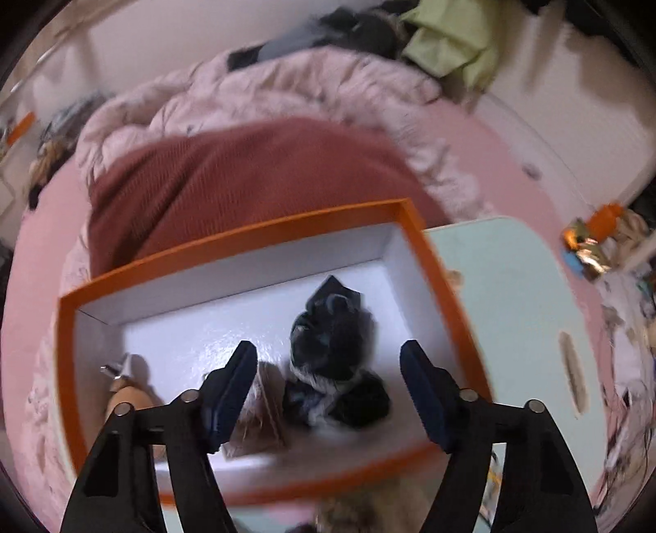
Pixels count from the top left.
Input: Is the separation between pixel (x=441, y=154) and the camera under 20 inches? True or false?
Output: True
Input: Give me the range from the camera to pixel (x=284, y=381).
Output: Around 6.0 inches
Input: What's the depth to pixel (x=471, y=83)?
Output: Around 22.4 inches
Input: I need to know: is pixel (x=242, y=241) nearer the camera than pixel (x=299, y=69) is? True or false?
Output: True
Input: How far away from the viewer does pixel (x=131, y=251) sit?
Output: Around 6.3 inches
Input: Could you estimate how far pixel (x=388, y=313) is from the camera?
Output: Around 7.0 inches
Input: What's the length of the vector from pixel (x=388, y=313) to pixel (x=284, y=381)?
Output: Around 3.4 inches
